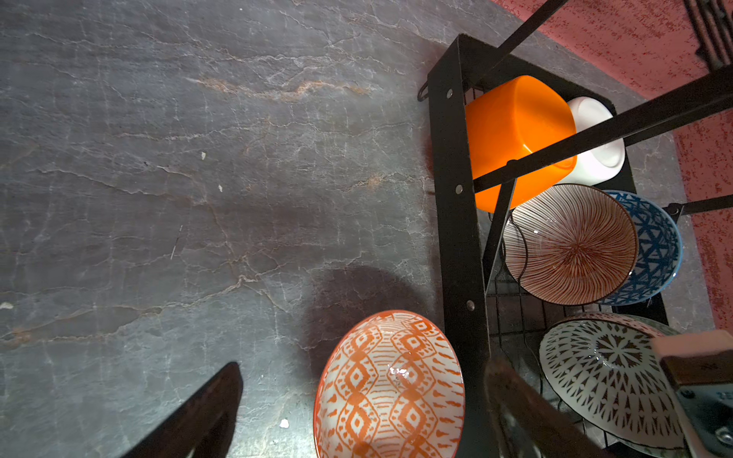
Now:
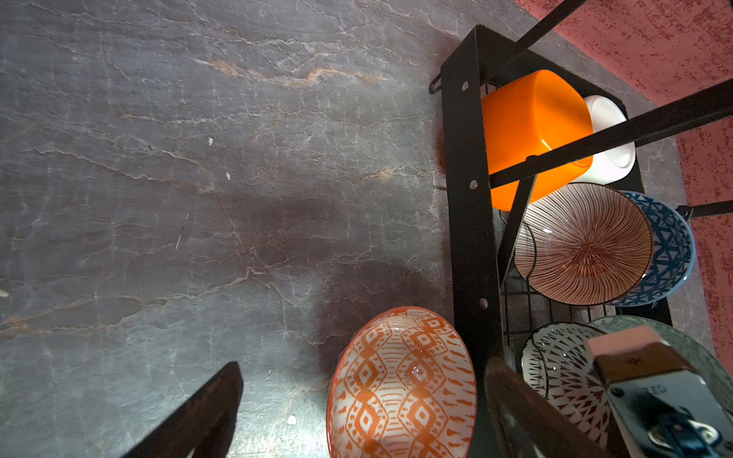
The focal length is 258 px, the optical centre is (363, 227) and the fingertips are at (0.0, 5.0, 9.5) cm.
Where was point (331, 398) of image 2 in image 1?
[319, 401]
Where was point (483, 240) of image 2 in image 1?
[468, 244]
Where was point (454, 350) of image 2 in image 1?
[442, 352]
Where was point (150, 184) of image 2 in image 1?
[146, 198]
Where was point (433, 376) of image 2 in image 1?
[424, 378]
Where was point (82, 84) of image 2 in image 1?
[82, 106]
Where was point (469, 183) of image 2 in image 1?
[454, 188]
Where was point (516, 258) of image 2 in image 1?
[507, 260]
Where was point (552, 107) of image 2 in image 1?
[533, 111]
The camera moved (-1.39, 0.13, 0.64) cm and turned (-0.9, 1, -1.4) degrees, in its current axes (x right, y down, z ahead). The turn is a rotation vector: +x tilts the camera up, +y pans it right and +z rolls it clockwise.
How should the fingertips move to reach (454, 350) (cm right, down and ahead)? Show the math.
Same point in image 1: (442, 352)
Lens distortion: small
With the camera's turn undone = (442, 352) rotated by (0.9, -1, 1.4) degrees = (434, 348)
Shift in x = 434 - 454 = -20 px
Pixels from centre = 434 - 363 = 71 px
Depth = (focal length · move right - pixels from centre · move ahead) / shift = (258 · (-1.39) - 71 · 0.64) / (-20) = (-358.62 - 45.44) / (-20) = -404.06 / (-20) = 20.2 cm
Right of the camera ≈ 7.1 cm
Down from the camera ≈ 9.0 cm
From the fingertips = (right, down, depth) - fingertips = (7.1, 9.0, 20.2) - (0.0, 5.0, 9.5) = (7.1, 4.0, 10.7) cm
Between the fingers? no
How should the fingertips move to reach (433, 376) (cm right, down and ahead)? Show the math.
Same point in image 1: (424, 378)
Lens distortion: small
With the camera's turn undone = (424, 378) rotated by (0.9, -1, 1.4) degrees = (415, 373)
Shift in x = 415 - 433 = -18 px
Pixels from centre = 415 - 363 = 52 px
Depth = (focal length · move right - pixels from centre · move ahead) / shift = (258 · (-1.39) - 52 · 0.64) / (-18) = (-358.62 - 33.28) / (-18) = -391.9 / (-18) = 21.8 cm
Right of the camera ≈ 5.9 cm
Down from the camera ≈ 11.8 cm
From the fingertips = (right, down, depth) - fingertips = (5.9, 11.8, 21.8) - (0.0, 5.0, 9.5) = (5.9, 6.8, 12.3) cm
Between the fingers? no
